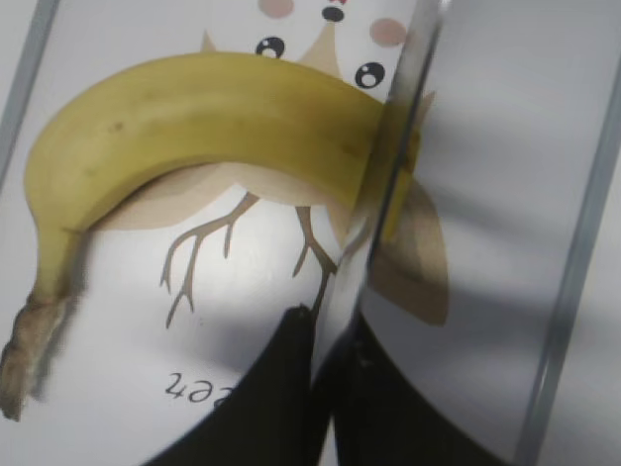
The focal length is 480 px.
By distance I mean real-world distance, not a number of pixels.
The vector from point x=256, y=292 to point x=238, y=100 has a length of 0.07 m.
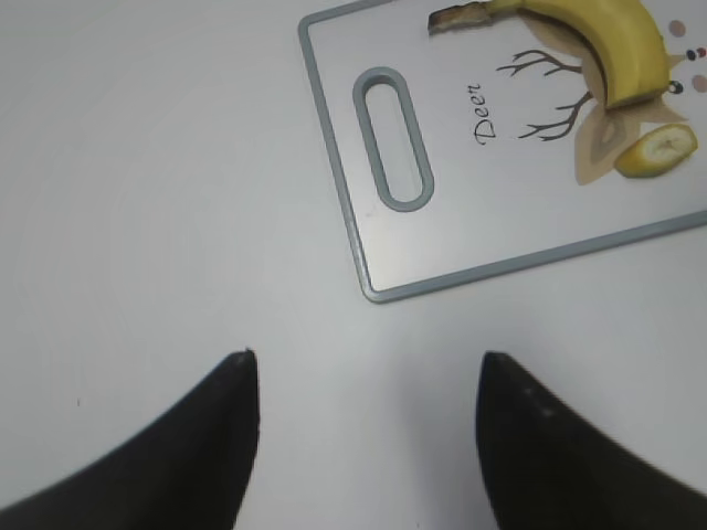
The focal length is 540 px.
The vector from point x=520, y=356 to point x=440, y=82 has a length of 0.20 m.
